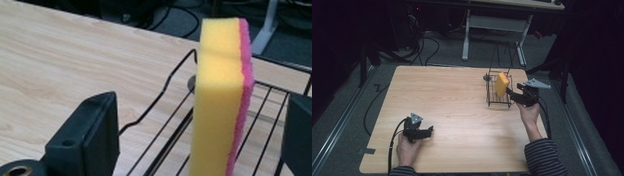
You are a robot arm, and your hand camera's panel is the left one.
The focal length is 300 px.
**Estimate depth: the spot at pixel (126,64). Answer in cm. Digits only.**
41.2

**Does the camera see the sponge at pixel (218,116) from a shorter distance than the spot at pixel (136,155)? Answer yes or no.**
Yes.

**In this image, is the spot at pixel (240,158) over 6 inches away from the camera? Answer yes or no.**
Yes.

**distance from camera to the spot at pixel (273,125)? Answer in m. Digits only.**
0.310

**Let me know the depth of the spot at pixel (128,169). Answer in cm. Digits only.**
28.4

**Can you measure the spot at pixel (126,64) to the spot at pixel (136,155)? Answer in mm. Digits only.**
152

